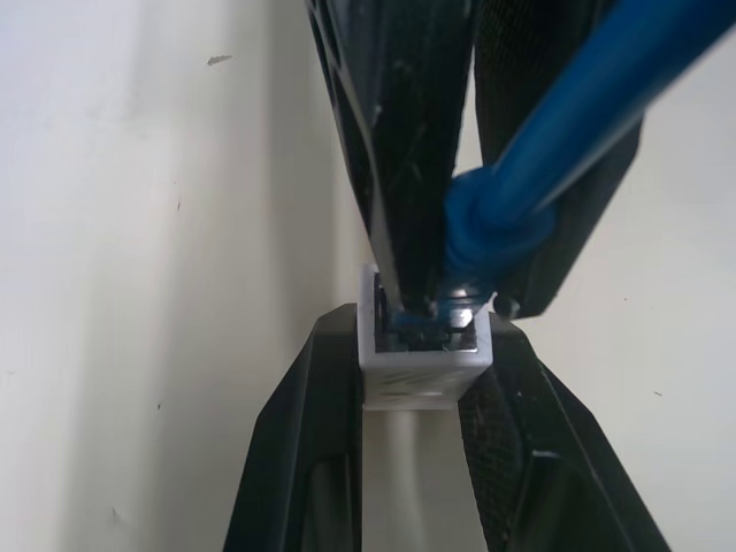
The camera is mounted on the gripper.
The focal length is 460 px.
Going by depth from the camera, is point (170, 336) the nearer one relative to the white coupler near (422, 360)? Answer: no
